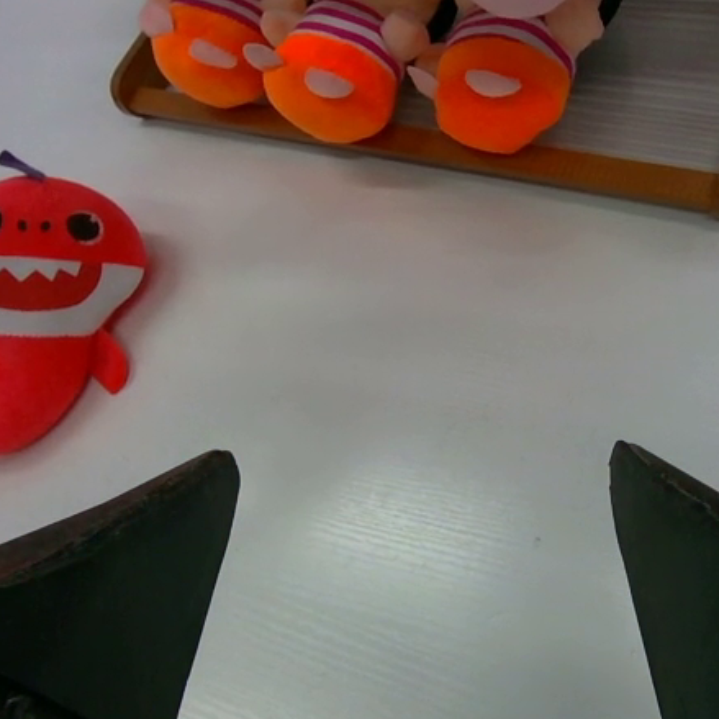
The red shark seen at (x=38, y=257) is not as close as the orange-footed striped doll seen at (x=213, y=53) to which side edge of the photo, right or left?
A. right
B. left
A.
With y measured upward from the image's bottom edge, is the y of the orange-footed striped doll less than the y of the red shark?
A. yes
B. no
B.
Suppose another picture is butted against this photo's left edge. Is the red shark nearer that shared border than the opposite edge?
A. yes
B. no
A.
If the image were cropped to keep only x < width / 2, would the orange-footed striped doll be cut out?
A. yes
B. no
B.
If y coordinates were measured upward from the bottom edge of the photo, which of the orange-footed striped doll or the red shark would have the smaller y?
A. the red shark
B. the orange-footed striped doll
A.
